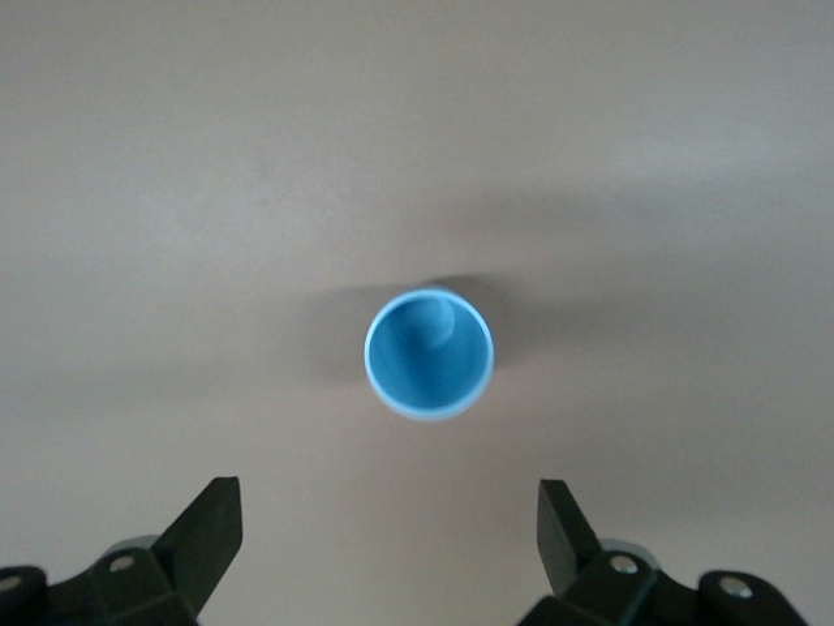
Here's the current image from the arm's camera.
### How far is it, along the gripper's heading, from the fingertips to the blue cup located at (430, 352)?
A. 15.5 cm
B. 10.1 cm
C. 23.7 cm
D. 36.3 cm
C. 23.7 cm

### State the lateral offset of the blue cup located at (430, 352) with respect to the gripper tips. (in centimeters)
Right by 1.7 cm

